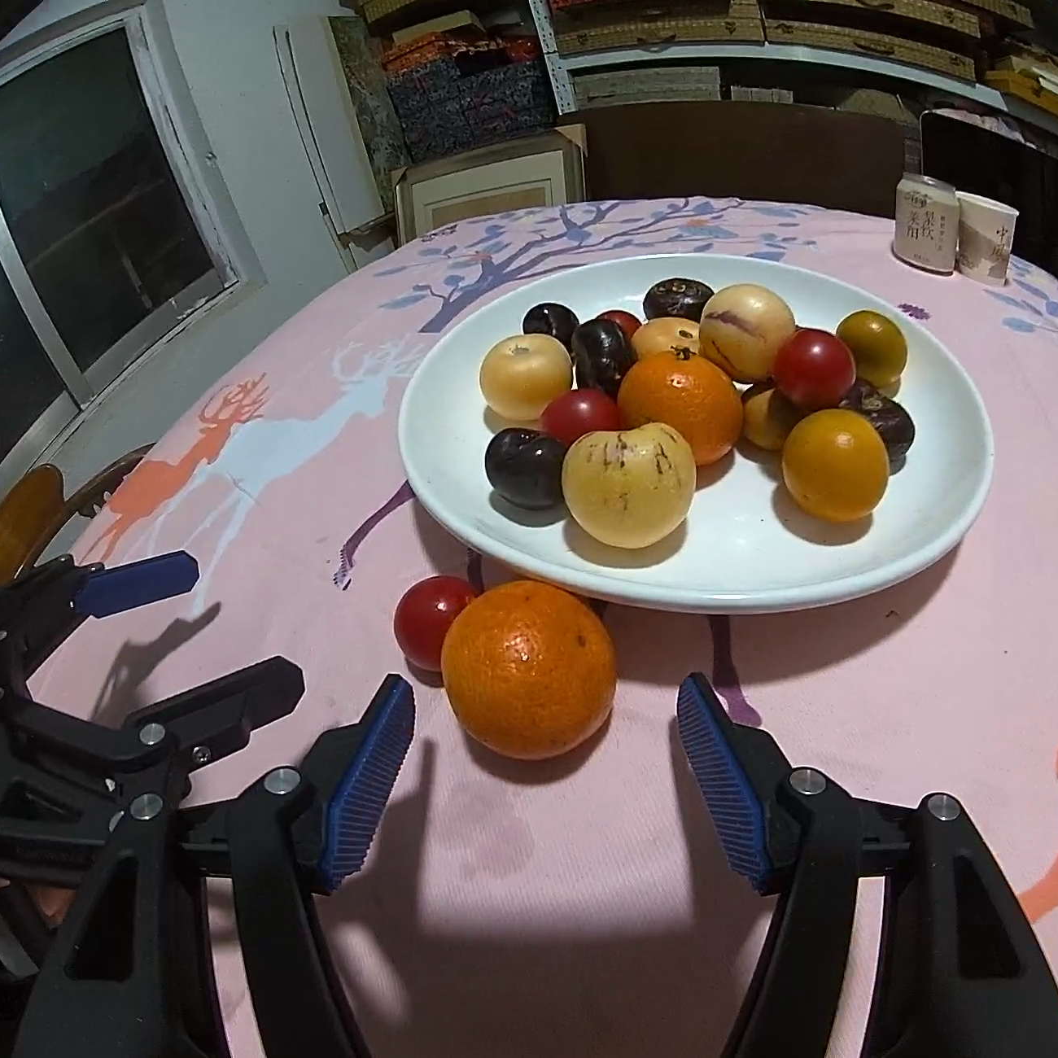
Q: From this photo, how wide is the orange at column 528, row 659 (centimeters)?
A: 4.3 centimeters
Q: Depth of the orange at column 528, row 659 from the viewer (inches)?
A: 4.5 inches
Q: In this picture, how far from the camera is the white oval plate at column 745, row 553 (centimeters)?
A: 15.6 centimeters
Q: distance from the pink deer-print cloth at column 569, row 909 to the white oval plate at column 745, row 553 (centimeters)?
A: 12.0 centimeters
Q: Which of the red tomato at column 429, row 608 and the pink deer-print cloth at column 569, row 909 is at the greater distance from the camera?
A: The red tomato
